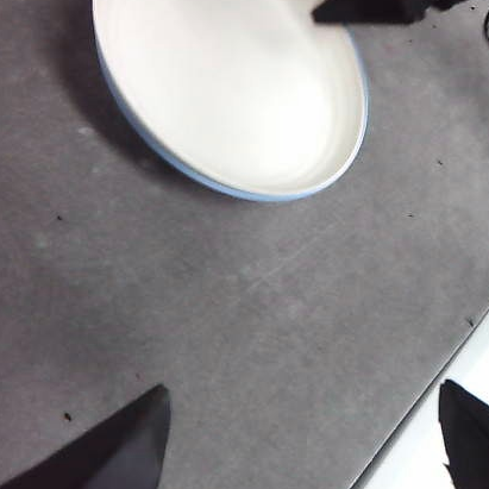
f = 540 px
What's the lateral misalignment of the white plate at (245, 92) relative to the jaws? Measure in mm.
Left by 47 millimeters.
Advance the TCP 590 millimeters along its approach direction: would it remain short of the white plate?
No.
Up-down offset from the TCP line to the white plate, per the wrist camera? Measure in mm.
Up by 53 millimeters.
